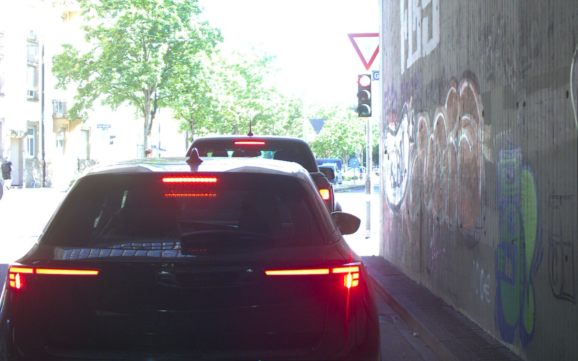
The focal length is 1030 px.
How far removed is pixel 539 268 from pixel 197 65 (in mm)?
50206

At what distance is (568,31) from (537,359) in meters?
2.28

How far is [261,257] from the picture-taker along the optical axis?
4424 mm

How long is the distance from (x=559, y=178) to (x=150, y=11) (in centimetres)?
4814

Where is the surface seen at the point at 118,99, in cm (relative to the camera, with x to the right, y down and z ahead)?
(-991, -451, 6053)

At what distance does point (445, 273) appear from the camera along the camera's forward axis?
10.9 m

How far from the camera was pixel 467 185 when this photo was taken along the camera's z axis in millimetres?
9745

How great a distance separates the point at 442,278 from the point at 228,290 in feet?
23.2

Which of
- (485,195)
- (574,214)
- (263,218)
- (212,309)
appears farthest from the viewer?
(485,195)

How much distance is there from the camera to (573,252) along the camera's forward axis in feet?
20.8

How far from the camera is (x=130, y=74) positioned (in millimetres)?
54001

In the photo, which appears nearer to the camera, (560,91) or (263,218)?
(263,218)

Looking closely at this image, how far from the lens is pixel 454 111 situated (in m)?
10.3

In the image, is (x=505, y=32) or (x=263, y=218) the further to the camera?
(x=505, y=32)

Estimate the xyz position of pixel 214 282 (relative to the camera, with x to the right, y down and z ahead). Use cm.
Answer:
(-30, 44, 428)

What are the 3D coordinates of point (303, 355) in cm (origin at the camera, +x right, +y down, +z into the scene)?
(7, 76, 442)

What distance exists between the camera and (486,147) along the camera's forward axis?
884 cm

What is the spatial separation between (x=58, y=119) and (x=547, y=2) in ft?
185

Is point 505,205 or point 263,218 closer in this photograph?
point 263,218

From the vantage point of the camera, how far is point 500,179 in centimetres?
829

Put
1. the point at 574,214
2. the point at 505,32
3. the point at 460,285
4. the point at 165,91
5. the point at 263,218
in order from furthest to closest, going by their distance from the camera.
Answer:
the point at 165,91 > the point at 460,285 > the point at 505,32 > the point at 574,214 > the point at 263,218

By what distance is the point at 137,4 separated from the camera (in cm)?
5435

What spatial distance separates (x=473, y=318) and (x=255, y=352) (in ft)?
18.3
